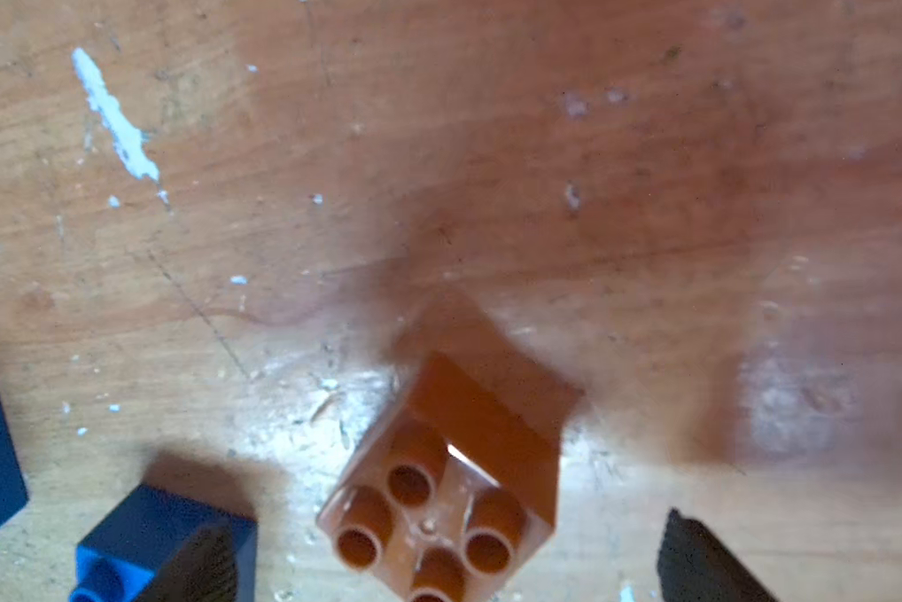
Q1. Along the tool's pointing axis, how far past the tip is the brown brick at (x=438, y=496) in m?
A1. 0.007 m

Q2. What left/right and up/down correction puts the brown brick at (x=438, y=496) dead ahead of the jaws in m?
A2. 0.002 m to the left and 0.004 m up

